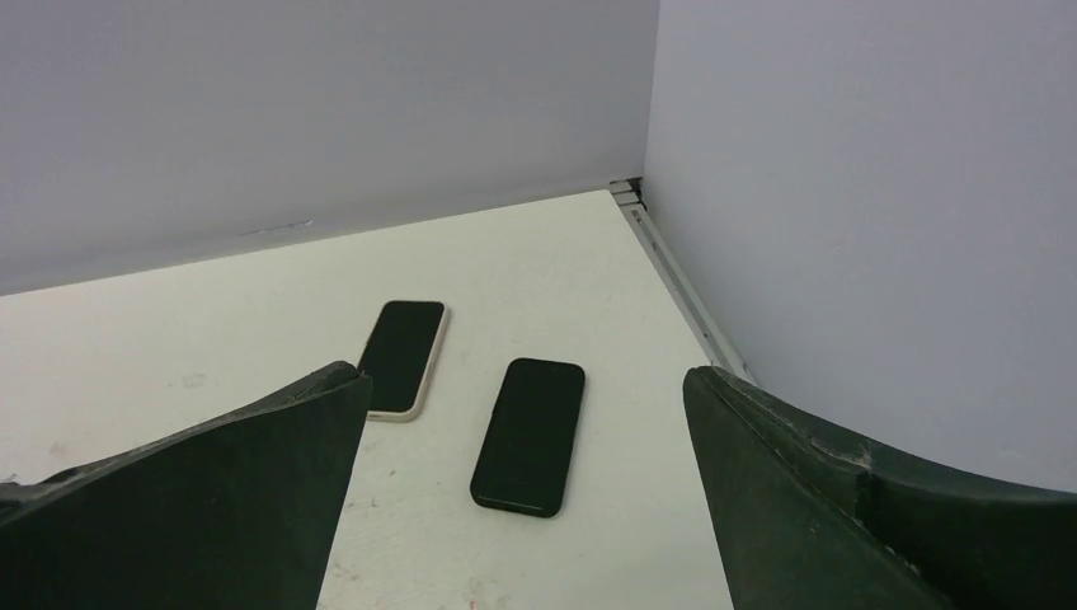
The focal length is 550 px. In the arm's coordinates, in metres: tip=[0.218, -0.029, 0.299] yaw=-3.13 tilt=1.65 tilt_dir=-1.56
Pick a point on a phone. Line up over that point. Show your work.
Phone: at (525, 456)
Where the gripper would land: below the image
Offset right in the image ≈ -0.023 m
Offset up in the image ≈ 0.143 m
Image right, in the arm's axes = (cos(yaw), sin(yaw)) = (cos(-3.13), sin(-3.13)) = (-1.000, -0.012)
Image up, in the arm's axes = (-sin(yaw), cos(yaw)) = (0.012, -1.000)
Move = offset right · image right + offset up · image up = -0.023 · (-1.000, -0.012) + 0.143 · (0.012, -1.000) = (0.025, -0.143) m
New position = tip + move = (0.218, -0.029) + (0.025, -0.143) = (0.243, -0.172) m
Length of the move = √(0.025² + (-0.143)²) = 0.145 m
Lined up before the move (within 0.02 m)? 0.145 ≥ 0.02, so no
